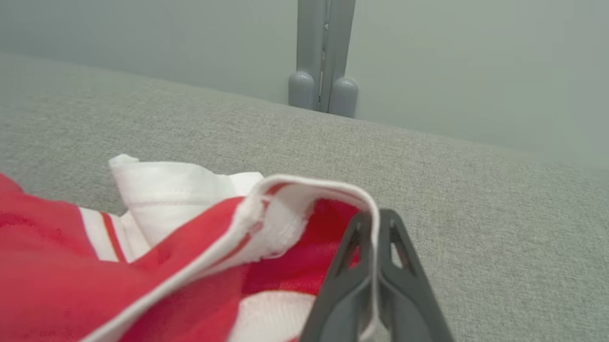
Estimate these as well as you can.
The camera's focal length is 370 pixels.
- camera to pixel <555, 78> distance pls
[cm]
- 49.4cm
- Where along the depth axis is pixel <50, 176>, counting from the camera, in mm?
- 231mm
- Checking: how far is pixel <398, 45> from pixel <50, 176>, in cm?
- 44.4cm
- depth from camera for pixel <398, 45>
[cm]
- 52.3cm
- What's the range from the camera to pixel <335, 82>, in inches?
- 22.9in
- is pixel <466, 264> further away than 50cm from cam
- No
